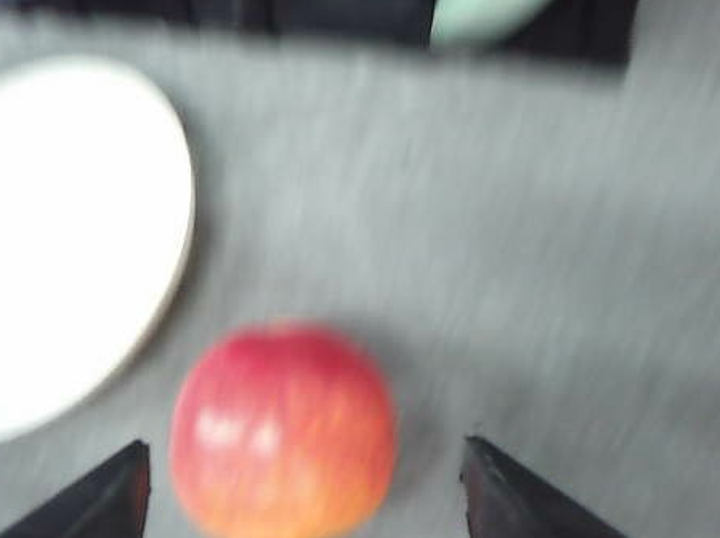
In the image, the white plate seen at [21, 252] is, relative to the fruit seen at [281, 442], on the left.
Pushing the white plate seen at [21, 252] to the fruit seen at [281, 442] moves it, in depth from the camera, closer
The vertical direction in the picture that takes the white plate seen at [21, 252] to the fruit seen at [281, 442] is down.
